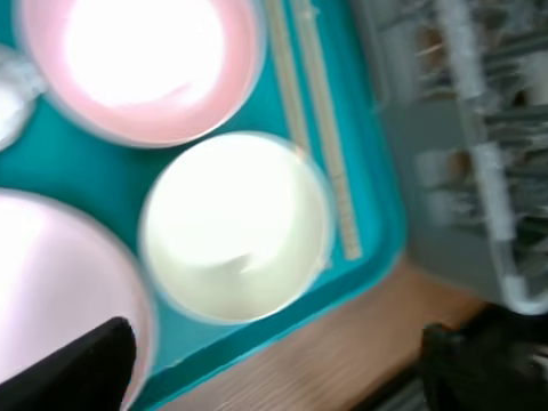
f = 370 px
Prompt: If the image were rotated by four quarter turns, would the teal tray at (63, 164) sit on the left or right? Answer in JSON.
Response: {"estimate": "left"}

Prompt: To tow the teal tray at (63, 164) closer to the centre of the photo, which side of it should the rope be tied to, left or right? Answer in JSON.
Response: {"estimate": "right"}

